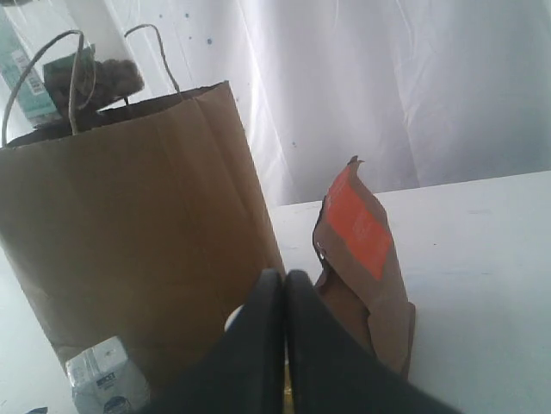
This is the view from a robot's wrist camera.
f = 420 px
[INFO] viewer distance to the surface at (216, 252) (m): 0.325
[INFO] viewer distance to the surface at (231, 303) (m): 0.333
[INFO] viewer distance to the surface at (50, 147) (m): 0.312
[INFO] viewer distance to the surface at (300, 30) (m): 0.738
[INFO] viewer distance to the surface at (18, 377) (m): 0.474
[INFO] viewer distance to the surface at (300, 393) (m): 0.068
